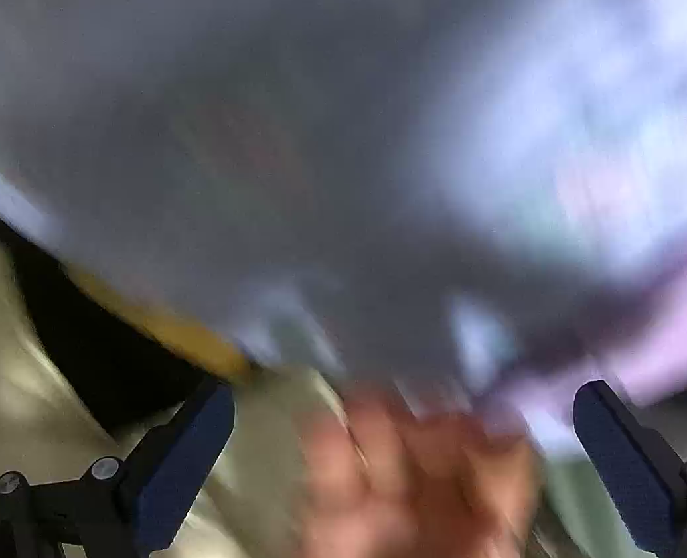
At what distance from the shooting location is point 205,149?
182 mm

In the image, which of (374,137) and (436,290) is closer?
(374,137)

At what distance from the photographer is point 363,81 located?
0.487 ft

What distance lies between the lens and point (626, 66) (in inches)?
4.66

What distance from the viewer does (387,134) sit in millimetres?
162

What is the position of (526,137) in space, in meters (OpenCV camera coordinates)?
(0.075, -0.060, 0.151)

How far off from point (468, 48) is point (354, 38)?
1.72 inches

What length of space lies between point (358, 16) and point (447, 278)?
0.136 m

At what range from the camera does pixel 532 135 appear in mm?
150

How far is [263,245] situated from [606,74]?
0.183 meters

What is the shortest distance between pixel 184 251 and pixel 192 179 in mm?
50

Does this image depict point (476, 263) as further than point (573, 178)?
Yes

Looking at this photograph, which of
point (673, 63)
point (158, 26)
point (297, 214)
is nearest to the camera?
point (673, 63)

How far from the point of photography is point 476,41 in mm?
129

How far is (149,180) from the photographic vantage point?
0.199 m

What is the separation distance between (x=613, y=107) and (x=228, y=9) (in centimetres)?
16.6

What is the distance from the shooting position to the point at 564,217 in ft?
0.568

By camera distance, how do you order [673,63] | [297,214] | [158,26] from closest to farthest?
[673,63] < [158,26] < [297,214]

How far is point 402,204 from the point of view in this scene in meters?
0.183

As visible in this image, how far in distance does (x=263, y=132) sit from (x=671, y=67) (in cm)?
18.1

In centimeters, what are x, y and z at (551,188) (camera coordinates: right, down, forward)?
(9.4, -4.1, 16.5)

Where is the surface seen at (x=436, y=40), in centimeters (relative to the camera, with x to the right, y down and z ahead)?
(3.2, -9.0, 13.1)
